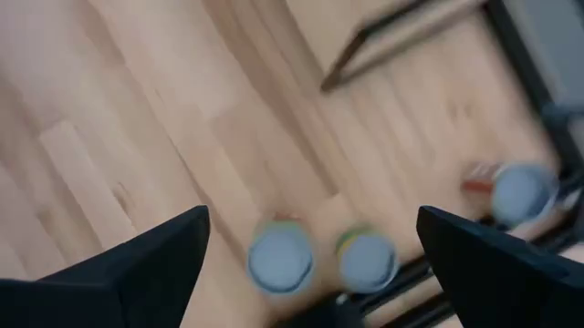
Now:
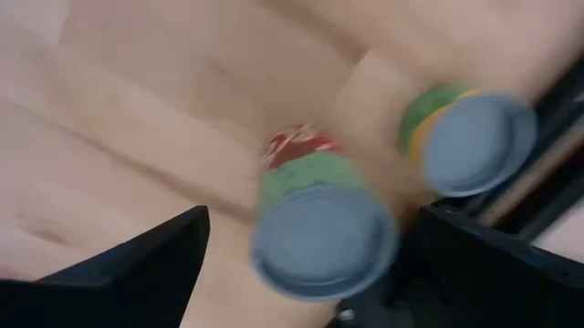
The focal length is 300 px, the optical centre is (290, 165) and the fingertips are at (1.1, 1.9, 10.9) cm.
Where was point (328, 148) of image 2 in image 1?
[299, 222]
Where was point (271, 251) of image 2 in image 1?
[254, 260]
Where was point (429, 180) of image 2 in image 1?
[342, 272]
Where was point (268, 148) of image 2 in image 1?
[270, 214]
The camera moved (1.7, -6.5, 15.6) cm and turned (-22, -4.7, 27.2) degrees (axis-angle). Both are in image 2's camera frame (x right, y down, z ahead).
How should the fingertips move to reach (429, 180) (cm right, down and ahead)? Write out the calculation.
Same point in image 1: (342, 272)
Lens distortion: small
Without the rotation = (342, 272) rotated by (22, 4.7, -27.2) degrees = (380, 117)
Shift in y = 117 - 180 = -63 px
Pixels from centre = 117 - 165 = -48 px
Depth = (focal length * move down - pixels from centre * move ahead) / shift = (300 * (-6.5) - (-48) * 15.6) / (-63) = (-1950 - (-748.8)) / (-63) = -1201.2 / (-63) = 19.1 cm
Right of the camera = (x - centre x) * depth / focal length = (429 - 290) * 19.1 / 300 = 8.8 cm
Down from the camera = (y - centre y) * depth / focal length = (180 - 165) * 19.1 / 300 = 1.0 cm
Offset = (right, down, depth) - fingertips = (8.8, 1.0, 19.1) - (1.1, 1.9, 10.9) = (7.7, -0.9, 8.2) cm
If I closed now, would that point be between the fingertips? no
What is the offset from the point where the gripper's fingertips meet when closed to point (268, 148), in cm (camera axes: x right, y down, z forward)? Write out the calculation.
Same point in image 1: (270, 214)
Lens distortion: small
Without the rotation = (270, 214) rotated by (22, 4.7, -27.2) degrees = (291, 100)
Shift in y = 100 - 148 = -48 px
Pixels from centre = 100 - 165 = -65 px
Depth = (focal length * move down - pixels from centre * move ahead) / shift = (300 * (-6.5) - (-65) * 15.6) / (-48) = (-1950 - (-1014)) / (-48) = -936 / (-48) = 19.5 cm
Right of the camera = (x - centre x) * depth / focal length = (268 - 290) * 19.5 / 300 = -1.4 cm
Down from the camera = (y - centre y) * depth / focal length = (148 - 165) * 19.5 / 300 = -1.1 cm
Offset = (right, down, depth) - fingertips = (-1.4, -1.1, 19.5) - (1.1, 1.9, 10.9) = (-2.5, -3.0, 8.6) cm
If I closed now, would that point be between the fingertips? no
